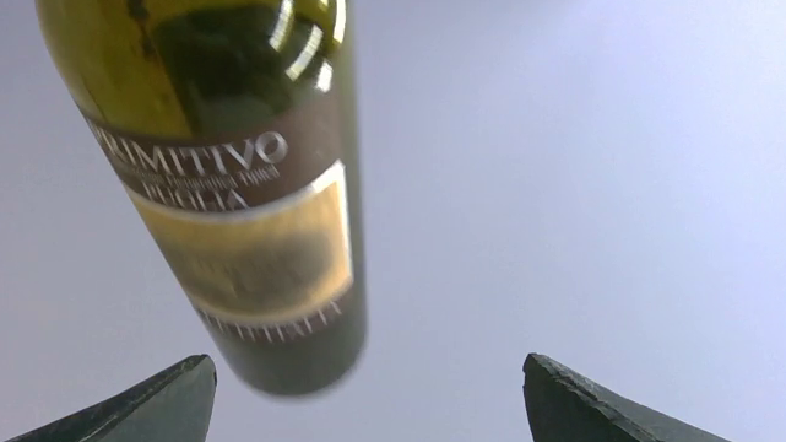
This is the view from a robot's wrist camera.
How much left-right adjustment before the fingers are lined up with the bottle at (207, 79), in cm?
Left 3.2 cm
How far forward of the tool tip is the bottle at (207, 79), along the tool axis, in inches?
About 1.0 in
